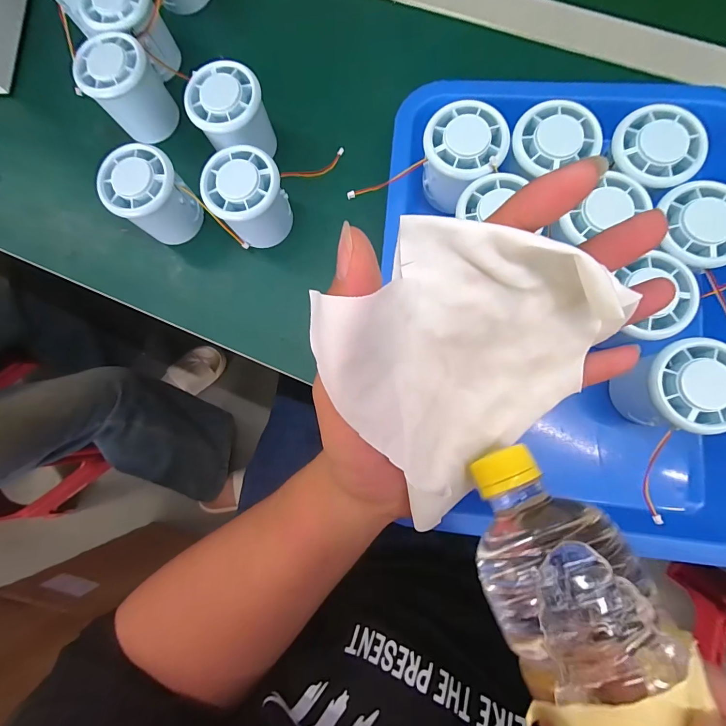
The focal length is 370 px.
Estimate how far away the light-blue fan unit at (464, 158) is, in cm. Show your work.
Edges: (454, 101), (454, 214)
Actual span ≈ 8.4 cm
Span in pixels = 214 - 101 = 113 px
Depth = focal length * actual span / span in pixels = 370 * 8.4 / 113 = 27.5 cm
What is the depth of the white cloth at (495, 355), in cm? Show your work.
Edges: (410, 509), (640, 294)
Actual span ≈ 13.8 cm
Span in pixels = sqrt((640 - 410)^2 + (509 - 294)^2) = 315 px
Depth = focal length * actual span / span in pixels = 370 * 13.8 / 315 = 16.2 cm
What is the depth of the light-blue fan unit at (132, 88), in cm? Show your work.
Edges: (93, 37), (156, 144)
Actual span ≈ 10.6 cm
Span in pixels = sqrt((156 - 93)^2 + (144 - 37)^2) = 124 px
Depth = focal length * actual span / span in pixels = 370 * 10.6 / 124 = 31.6 cm
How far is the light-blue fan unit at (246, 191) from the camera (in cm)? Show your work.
Edges: (250, 145), (250, 246)
Actual span ≈ 8.0 cm
Span in pixels = 246 - 145 = 101 px
Depth = focal length * actual span / span in pixels = 370 * 8.0 / 101 = 29.3 cm
